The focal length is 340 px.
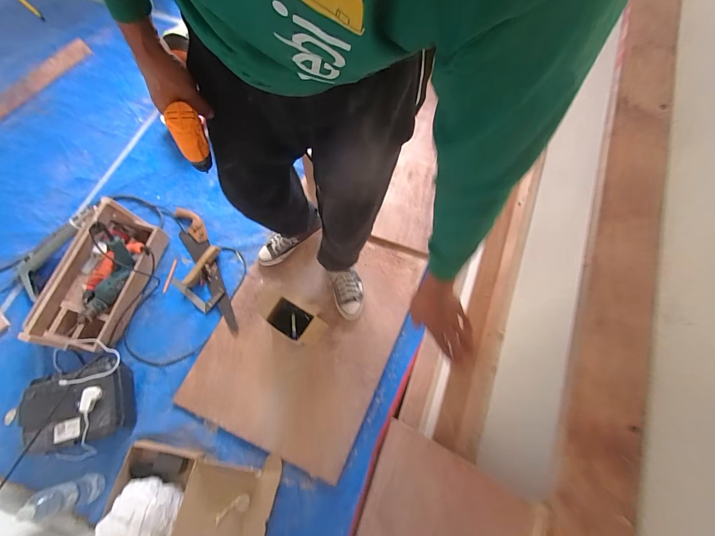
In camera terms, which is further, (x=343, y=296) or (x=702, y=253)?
(x=343, y=296)

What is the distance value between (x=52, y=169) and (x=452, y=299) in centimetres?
168.5

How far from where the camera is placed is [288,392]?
3.736 ft

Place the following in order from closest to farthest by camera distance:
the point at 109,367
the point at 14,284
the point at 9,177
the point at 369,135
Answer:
the point at 369,135, the point at 109,367, the point at 14,284, the point at 9,177

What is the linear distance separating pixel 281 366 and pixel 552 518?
1.008 meters

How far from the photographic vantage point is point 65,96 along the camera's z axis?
59.76 inches

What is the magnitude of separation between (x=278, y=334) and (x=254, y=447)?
0.369 metres

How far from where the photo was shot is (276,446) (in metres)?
1.057

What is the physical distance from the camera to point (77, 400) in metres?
1.000

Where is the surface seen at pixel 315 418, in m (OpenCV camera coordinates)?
(-0.139, 0.494, 1.106)

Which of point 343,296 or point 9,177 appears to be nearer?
point 343,296

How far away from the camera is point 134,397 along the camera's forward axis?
111.5cm

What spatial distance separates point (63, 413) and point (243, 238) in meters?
0.772

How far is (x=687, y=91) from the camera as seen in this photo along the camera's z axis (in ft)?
1.353

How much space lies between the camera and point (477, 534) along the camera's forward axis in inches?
13.02

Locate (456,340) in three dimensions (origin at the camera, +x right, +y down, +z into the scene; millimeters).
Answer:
(196, 144, 676)

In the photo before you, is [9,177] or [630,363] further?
[9,177]

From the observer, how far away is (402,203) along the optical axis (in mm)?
1398

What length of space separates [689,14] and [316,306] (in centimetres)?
104.9

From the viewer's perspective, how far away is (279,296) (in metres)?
1.215

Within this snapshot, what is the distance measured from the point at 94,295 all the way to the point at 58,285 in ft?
0.325

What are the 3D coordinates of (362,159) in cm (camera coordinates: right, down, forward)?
(0.9, -19.3, 61.0)

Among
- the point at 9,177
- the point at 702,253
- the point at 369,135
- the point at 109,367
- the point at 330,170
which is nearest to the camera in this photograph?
the point at 702,253
